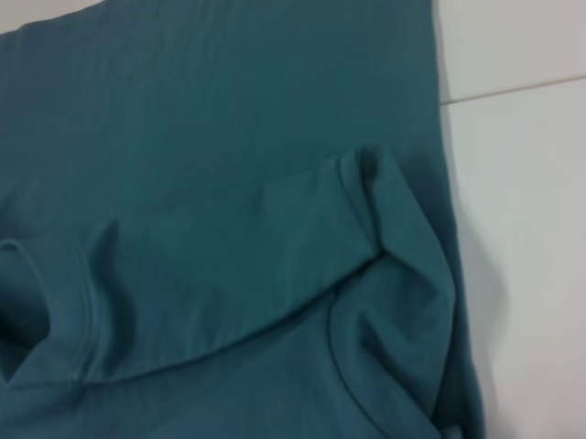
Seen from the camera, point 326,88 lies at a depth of 35 centimeters.
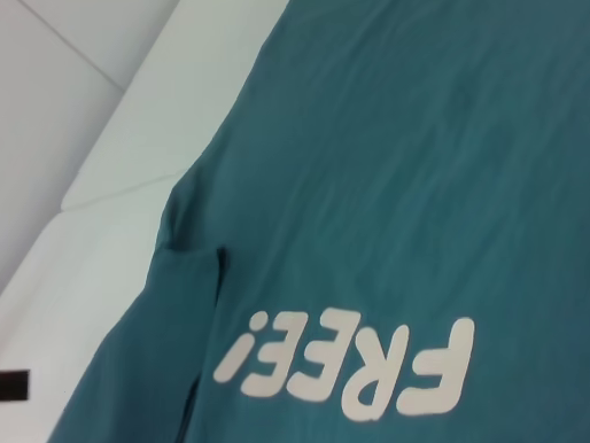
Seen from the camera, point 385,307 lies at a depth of 37 centimeters.
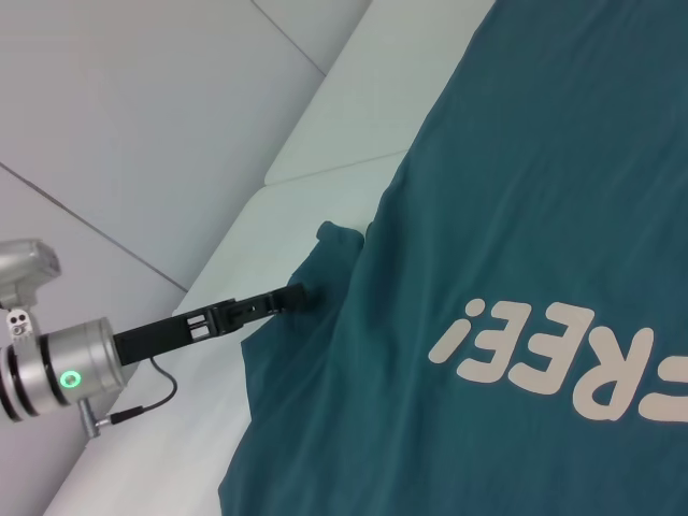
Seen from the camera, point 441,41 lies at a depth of 73 centimeters.
